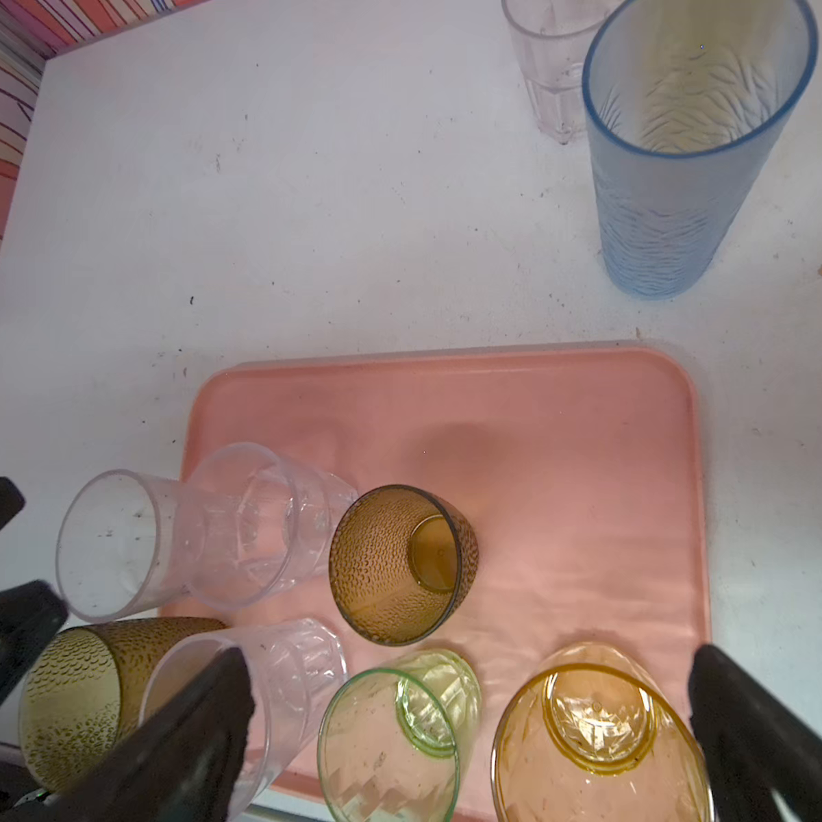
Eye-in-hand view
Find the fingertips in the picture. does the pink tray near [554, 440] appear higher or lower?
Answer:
higher
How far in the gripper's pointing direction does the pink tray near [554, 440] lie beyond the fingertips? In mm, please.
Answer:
roughly 197 mm
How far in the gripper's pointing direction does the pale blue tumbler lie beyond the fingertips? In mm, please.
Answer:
roughly 198 mm
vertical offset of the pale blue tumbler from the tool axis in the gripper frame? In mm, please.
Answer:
124 mm up
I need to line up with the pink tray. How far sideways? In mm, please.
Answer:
63 mm right
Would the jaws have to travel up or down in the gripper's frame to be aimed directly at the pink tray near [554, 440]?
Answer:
down
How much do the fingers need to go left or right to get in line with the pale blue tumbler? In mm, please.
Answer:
114 mm right
